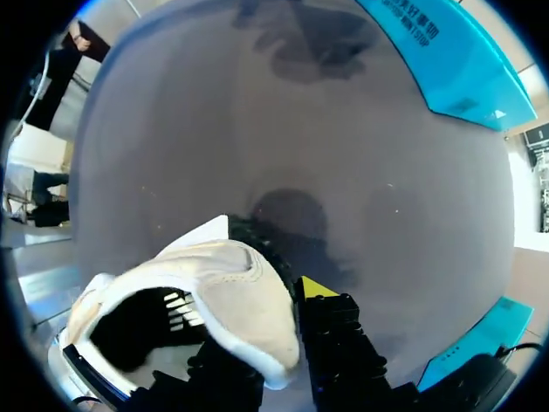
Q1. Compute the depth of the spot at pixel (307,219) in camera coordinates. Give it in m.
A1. 0.16 meters

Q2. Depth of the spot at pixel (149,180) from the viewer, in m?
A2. 0.17 meters

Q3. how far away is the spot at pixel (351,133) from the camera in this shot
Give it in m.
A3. 0.16 meters

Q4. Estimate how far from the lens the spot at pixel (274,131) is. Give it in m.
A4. 0.16 meters

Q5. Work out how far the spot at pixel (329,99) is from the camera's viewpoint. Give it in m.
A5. 0.16 meters

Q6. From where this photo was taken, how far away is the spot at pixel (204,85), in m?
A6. 0.17 meters

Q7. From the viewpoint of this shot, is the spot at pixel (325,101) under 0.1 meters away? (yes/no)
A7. No

